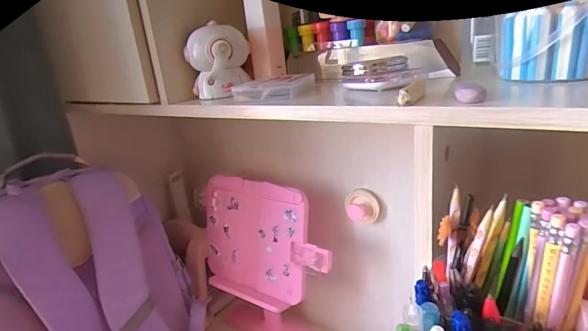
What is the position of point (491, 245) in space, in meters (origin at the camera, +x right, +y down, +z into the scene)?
(0.148, 0.060, 0.283)

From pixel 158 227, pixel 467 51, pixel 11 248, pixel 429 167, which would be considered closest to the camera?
pixel 429 167

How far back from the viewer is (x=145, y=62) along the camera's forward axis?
1.528ft

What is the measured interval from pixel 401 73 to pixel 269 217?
0.332 metres

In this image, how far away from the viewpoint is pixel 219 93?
1.577ft

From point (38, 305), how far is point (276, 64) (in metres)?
0.494

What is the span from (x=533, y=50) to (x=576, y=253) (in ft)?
0.630

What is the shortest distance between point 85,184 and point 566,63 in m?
0.610

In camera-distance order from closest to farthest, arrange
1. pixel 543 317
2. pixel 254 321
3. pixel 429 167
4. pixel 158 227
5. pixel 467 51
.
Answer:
pixel 543 317
pixel 429 167
pixel 467 51
pixel 158 227
pixel 254 321

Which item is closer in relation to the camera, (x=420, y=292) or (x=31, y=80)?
(x=420, y=292)

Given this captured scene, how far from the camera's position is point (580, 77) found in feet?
1.050

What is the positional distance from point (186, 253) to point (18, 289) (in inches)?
11.40

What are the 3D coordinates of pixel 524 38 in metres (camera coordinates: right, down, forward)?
(0.204, -0.112, 0.333)

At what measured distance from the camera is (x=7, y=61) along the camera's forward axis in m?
0.652

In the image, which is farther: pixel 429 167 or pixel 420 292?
pixel 429 167

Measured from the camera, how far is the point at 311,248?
0.583 metres

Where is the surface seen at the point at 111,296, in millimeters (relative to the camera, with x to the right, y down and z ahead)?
(-275, 198, 569)

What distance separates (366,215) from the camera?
580 mm

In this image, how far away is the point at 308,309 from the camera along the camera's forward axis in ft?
2.405

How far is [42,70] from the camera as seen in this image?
761mm

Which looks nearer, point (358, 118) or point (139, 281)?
point (358, 118)

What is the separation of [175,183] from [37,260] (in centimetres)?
31.7

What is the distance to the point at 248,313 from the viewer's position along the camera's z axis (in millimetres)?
808
